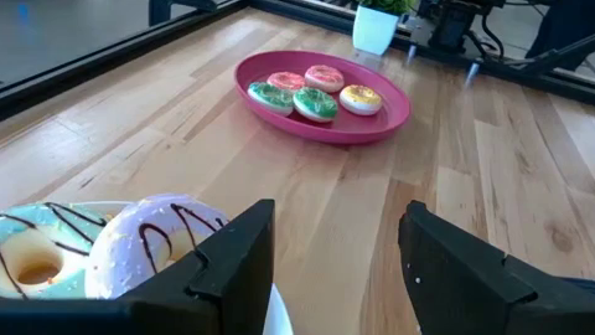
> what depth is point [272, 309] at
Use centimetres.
21.1 centimetres
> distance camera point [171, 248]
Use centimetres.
14.8 centimetres
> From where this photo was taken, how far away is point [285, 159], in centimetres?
36.5 centimetres
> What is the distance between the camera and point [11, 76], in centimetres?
215.6 centimetres
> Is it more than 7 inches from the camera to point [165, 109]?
yes
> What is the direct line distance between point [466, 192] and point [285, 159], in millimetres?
172 millimetres
